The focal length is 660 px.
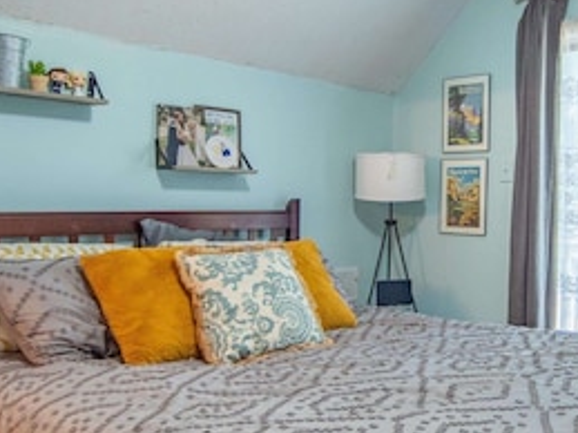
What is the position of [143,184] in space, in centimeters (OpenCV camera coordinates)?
(-60, -14, 315)

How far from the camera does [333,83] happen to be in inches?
150

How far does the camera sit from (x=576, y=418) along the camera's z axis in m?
1.41

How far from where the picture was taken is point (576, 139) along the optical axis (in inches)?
122

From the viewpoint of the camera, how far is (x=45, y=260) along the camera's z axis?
249 centimetres

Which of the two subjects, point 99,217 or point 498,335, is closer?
point 498,335

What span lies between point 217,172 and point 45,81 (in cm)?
89

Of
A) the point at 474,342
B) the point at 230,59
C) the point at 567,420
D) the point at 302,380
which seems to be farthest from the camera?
the point at 230,59

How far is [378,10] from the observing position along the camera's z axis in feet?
11.4

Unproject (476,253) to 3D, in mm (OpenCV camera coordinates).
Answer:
(1081, 213, 3639)

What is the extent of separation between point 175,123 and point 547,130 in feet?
5.97

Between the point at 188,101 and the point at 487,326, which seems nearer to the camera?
the point at 487,326

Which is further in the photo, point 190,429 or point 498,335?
point 498,335

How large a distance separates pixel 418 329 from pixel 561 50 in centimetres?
169

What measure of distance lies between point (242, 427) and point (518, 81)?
253 cm

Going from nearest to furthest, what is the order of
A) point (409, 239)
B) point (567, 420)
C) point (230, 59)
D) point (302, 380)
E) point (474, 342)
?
point (567, 420), point (302, 380), point (474, 342), point (230, 59), point (409, 239)

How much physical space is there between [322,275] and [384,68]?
1.63 meters

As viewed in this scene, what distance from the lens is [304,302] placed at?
2.42 metres

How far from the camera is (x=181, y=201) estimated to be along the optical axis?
3.28 meters

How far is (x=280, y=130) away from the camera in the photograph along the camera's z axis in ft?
11.8

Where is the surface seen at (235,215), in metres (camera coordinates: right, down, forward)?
(-0.23, -0.01, 3.40)

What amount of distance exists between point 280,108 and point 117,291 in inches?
62.3

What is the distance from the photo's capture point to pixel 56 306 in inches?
89.0
